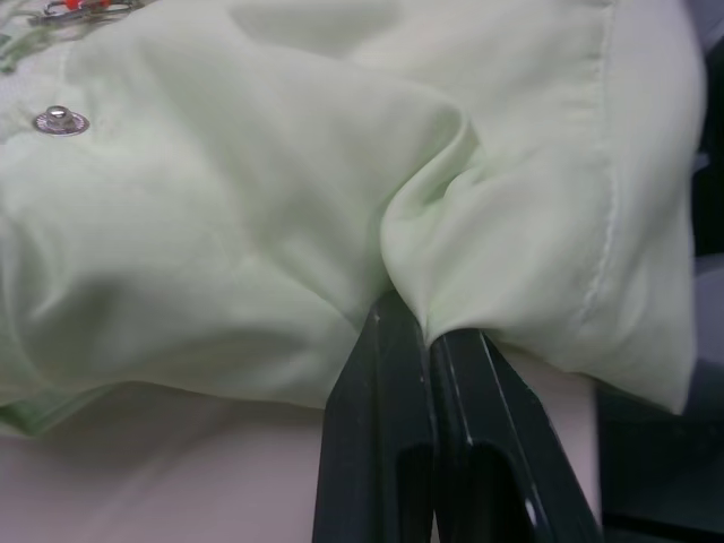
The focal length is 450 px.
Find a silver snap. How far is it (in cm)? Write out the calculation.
Position in the image: (59, 120)
Endpoints: (33, 120), (87, 120)
Apparent size = 87 - 33 = 54 px
Physical size ~ 1.2 cm
Depth = focal length * physical size / apparent size = 450 * 1.2 / 54 = 10.0 cm
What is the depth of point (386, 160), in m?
0.093
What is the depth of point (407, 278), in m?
0.083
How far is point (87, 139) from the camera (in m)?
0.095
